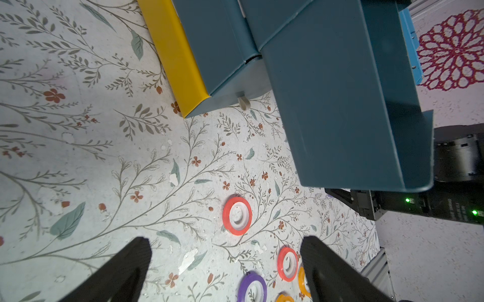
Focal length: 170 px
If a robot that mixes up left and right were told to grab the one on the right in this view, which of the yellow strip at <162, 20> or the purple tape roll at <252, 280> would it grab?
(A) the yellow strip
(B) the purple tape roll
(A) the yellow strip
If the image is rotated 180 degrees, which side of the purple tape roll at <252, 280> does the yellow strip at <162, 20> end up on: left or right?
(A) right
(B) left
(A) right
